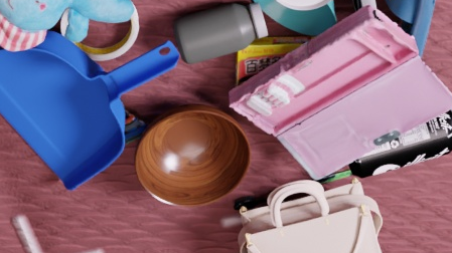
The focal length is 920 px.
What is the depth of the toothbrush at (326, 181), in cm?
128.0
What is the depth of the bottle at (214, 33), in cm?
112.4
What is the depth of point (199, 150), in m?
1.156
